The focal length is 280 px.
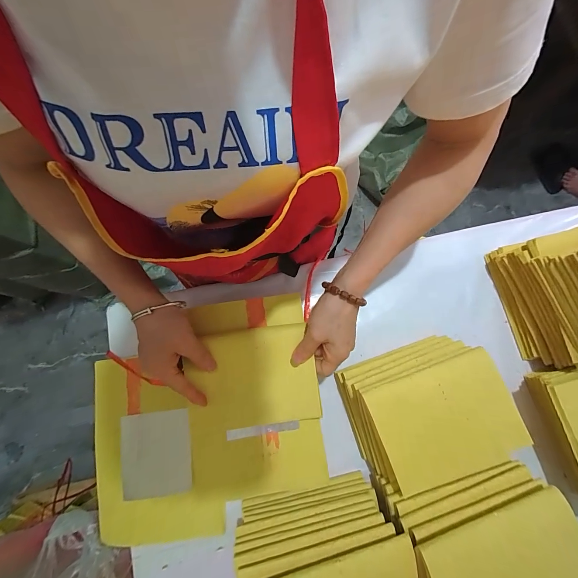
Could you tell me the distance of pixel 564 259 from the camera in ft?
1.07

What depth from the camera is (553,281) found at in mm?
347

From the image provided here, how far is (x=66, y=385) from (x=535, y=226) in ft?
5.47

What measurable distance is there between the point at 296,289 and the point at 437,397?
0.729ft

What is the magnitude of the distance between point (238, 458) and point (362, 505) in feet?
0.50

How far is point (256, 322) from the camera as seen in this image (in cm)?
37.0

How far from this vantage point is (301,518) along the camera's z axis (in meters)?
0.32

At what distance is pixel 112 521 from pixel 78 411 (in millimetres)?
1197

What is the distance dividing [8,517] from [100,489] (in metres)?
1.04

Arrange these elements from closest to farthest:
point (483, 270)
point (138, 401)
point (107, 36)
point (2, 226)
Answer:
point (107, 36) → point (138, 401) → point (483, 270) → point (2, 226)

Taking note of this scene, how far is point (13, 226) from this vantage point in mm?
759

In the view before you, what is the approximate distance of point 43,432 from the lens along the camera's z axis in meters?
1.22

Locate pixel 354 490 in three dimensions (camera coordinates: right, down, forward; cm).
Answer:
(8.1, 24.9, 35.1)

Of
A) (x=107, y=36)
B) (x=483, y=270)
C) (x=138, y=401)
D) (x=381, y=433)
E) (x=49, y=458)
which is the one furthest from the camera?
(x=49, y=458)

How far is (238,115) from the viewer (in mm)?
158

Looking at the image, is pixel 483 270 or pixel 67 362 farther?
pixel 67 362

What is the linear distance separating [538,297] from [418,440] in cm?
24.5

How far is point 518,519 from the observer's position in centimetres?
31.4

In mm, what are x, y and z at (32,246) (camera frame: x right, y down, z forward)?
(-738, -122, 816)

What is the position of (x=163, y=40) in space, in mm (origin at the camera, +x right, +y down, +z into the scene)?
(-58, -116, 132)

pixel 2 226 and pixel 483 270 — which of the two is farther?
pixel 2 226

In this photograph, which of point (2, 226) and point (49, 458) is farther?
point (49, 458)

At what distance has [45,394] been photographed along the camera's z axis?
1.25 m
